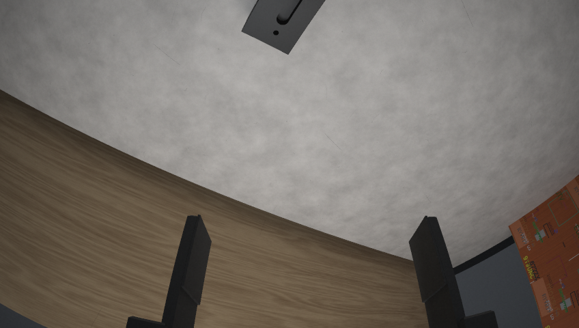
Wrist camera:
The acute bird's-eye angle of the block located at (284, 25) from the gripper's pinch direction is 60°.
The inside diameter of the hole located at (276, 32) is 0.7 cm.
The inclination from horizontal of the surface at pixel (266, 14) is 0°.
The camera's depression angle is 44°.
